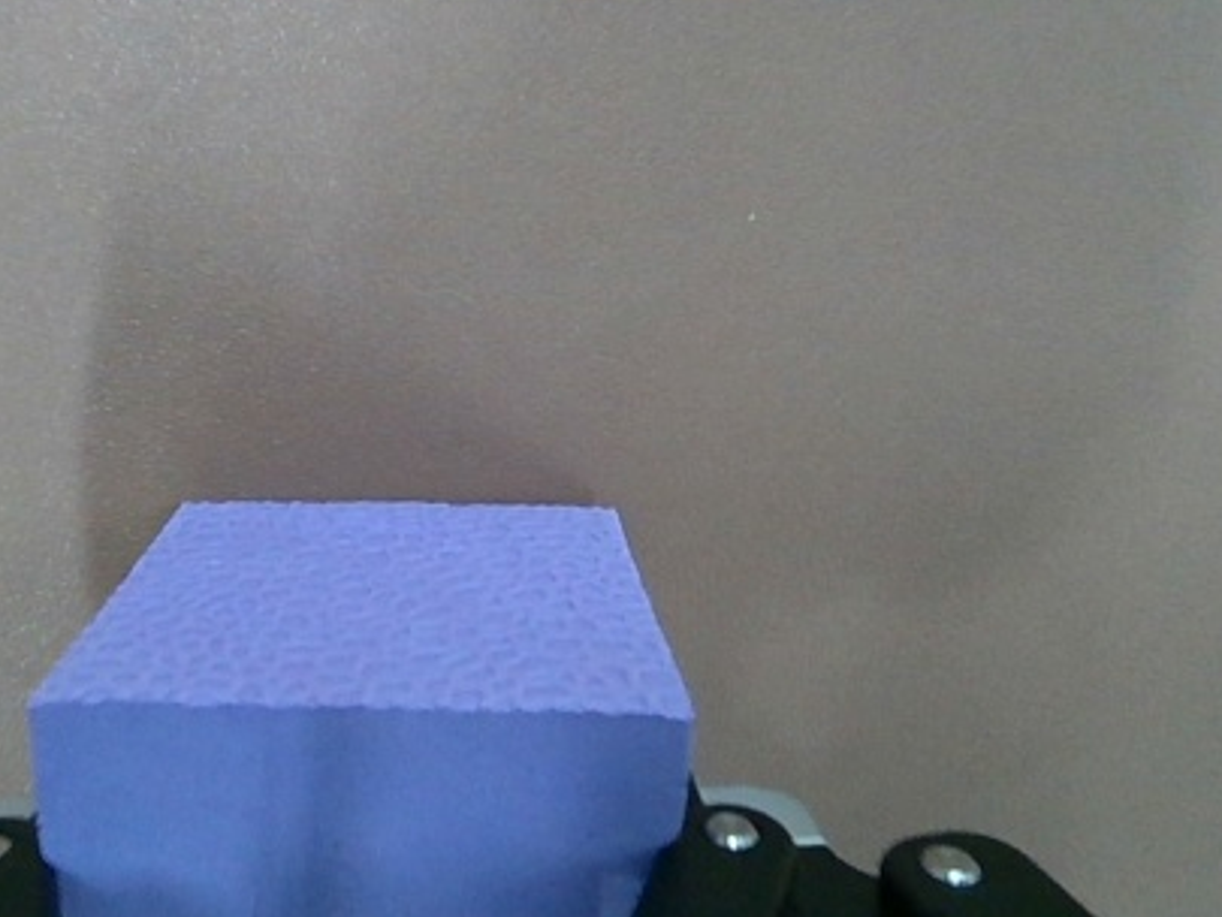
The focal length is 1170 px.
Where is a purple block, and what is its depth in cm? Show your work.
Location: (360, 752)
Endpoints: (34, 760), (689, 760)
Apparent span = 689 − 34 = 655 px
True span ≈ 5.9 cm
Depth = focal length × true span / apparent span = 1170 × 5.9 / 655 = 10.5 cm
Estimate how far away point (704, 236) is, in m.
0.162
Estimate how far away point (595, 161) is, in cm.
16.0
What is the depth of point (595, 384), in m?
0.164
